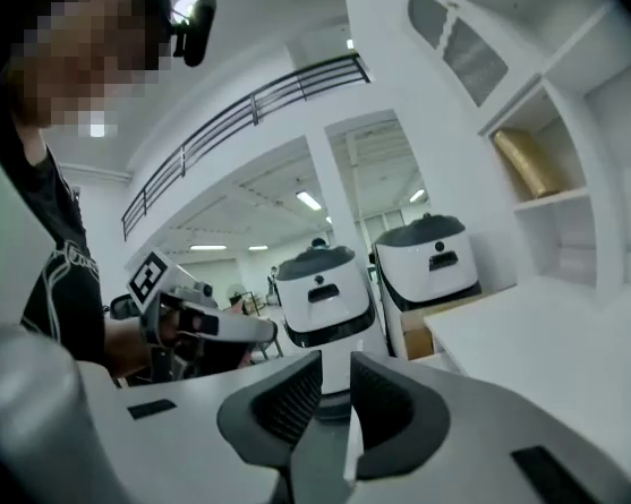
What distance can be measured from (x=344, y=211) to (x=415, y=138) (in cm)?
97.9

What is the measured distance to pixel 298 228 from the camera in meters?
4.715

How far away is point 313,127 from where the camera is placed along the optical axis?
66.90 inches

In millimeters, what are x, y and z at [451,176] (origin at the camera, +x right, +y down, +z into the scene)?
(941, -567, 950)

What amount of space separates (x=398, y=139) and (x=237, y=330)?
3228mm

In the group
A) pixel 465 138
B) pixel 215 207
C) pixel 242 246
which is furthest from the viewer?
pixel 242 246

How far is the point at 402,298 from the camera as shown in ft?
2.672

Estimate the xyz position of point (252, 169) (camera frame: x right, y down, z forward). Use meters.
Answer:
(-0.821, -1.065, 2.069)

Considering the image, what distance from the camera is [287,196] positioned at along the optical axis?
3681 mm

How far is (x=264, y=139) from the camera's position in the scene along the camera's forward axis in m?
1.854

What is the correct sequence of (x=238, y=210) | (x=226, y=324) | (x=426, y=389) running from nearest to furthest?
1. (x=426, y=389)
2. (x=226, y=324)
3. (x=238, y=210)

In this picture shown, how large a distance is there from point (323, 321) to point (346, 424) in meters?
0.736

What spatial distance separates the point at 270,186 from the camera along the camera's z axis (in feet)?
10.195

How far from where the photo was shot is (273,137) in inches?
71.67

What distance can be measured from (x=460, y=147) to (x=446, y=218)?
49.4cm

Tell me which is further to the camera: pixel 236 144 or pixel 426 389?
pixel 236 144

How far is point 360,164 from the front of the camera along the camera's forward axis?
2.980m

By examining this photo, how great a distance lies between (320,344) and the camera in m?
0.864

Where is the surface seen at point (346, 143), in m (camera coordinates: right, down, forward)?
(0.408, -1.580, 2.244)

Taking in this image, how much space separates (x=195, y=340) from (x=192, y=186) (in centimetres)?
284.0

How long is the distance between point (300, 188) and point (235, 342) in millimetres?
3624

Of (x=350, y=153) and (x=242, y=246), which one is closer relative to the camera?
(x=350, y=153)
